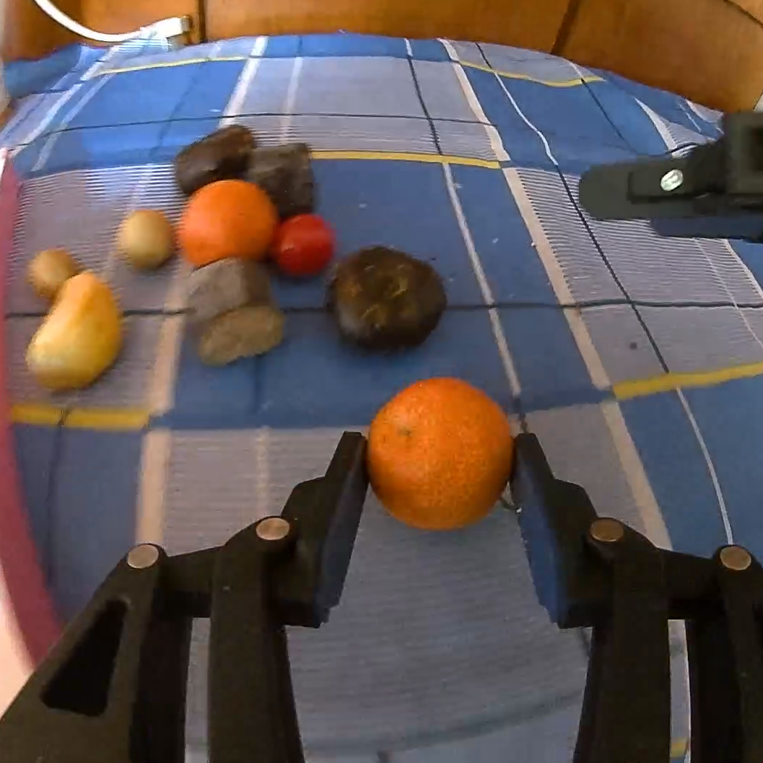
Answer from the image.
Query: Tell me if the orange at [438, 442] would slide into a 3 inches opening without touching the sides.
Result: Yes
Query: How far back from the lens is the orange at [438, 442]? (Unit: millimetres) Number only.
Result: 101
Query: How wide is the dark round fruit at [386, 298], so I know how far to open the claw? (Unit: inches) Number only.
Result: 1.6
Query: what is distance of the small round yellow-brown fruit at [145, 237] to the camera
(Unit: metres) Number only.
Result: 0.156
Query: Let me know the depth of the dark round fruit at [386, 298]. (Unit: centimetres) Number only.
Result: 15.6
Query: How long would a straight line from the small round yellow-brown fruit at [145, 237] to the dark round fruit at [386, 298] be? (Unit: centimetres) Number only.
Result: 10.9
